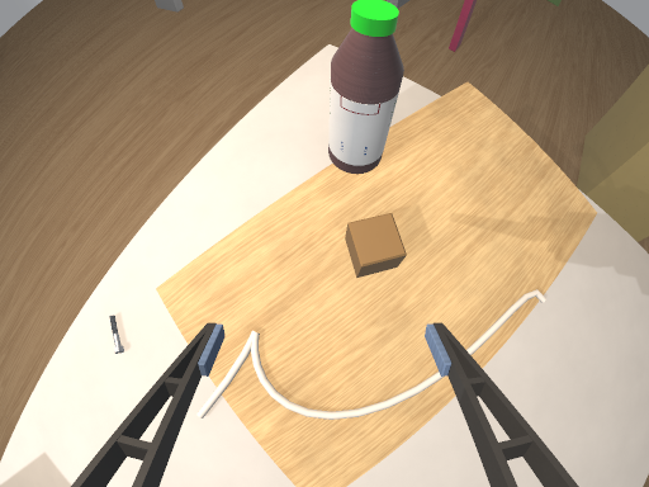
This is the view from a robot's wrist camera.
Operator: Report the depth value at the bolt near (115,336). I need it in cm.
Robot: 24.6cm.
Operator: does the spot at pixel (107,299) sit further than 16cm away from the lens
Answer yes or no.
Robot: Yes.
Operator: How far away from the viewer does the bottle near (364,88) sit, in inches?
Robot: 8.1in.
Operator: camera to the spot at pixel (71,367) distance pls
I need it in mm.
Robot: 240mm.
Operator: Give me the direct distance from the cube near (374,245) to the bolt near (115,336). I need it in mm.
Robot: 240mm.
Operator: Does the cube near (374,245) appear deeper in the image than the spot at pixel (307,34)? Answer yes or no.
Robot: No.
